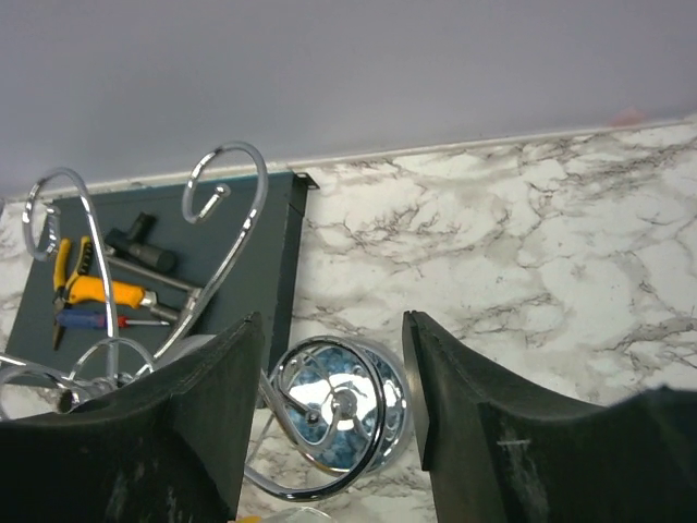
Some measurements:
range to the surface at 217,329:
508 millimetres
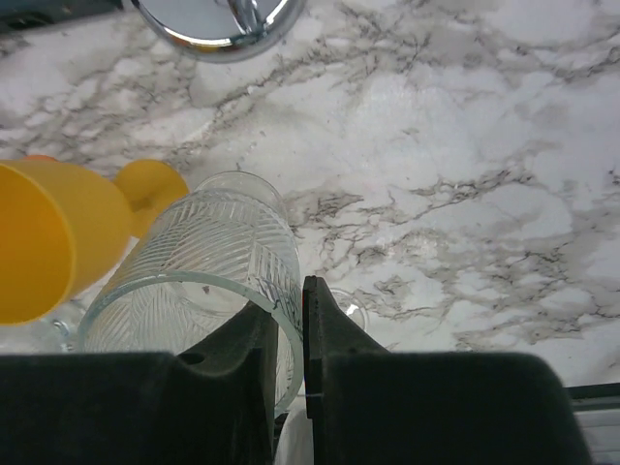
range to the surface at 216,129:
324 millimetres
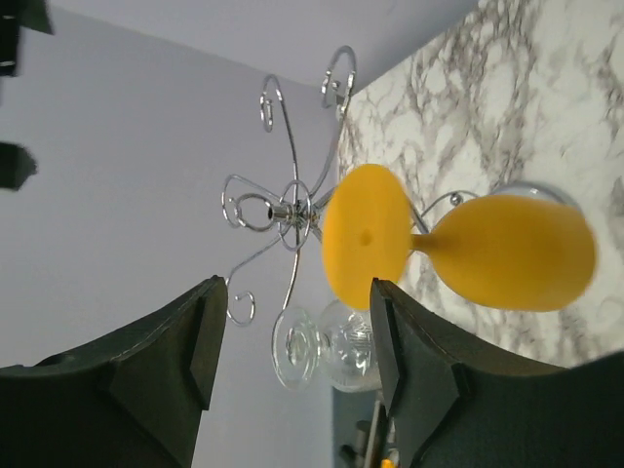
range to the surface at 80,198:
586 millimetres
